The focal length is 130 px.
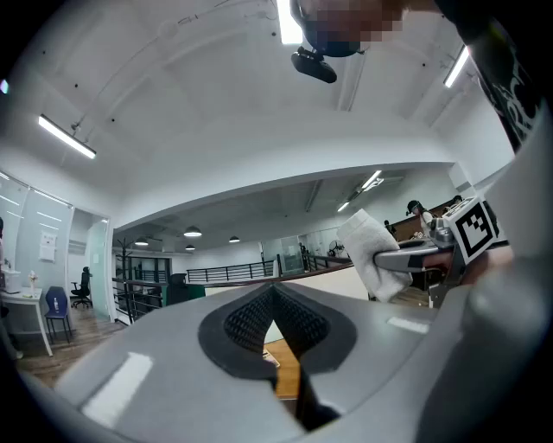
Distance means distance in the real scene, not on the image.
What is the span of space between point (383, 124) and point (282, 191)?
3260 mm

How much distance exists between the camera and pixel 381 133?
1.726 meters

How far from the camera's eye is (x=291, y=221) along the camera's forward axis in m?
6.051

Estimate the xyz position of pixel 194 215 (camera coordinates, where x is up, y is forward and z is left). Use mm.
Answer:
(180, 4326, 2984)

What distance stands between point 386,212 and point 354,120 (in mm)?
4723

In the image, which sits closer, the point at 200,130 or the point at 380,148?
the point at 380,148

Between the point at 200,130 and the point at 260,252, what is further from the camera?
the point at 260,252

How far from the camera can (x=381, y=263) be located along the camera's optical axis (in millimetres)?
162

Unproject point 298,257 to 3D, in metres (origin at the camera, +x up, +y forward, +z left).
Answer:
(-1.717, 5.787, -1.015)

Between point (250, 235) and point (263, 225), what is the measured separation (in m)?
0.823

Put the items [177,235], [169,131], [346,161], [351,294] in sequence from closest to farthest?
[351,294] → [346,161] → [169,131] → [177,235]

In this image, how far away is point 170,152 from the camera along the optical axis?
6.725ft

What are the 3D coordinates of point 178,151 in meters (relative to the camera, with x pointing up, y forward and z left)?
(1.326, 2.015, 1.903)

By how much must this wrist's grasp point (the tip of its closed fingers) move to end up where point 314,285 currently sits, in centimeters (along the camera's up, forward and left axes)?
(-68.0, 123.5, -42.6)

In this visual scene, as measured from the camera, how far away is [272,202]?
477.7cm

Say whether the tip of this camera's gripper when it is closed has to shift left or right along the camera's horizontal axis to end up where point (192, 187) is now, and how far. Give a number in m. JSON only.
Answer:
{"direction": "left", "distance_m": 1.303}

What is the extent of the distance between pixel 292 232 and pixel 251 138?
15.195 ft

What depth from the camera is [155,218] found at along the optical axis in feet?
6.321

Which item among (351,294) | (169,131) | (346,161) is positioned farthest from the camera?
(169,131)

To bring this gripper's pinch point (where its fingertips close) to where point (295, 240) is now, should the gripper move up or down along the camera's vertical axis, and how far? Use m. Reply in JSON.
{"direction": "down", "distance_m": 0.929}

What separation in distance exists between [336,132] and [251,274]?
6315 mm

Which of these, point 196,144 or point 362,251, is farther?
point 196,144

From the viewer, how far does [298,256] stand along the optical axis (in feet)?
19.002

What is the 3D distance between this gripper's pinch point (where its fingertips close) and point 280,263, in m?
6.032

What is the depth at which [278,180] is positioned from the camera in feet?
5.560

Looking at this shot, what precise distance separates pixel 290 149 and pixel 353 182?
3515mm

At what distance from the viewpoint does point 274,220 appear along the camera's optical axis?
20.092 ft
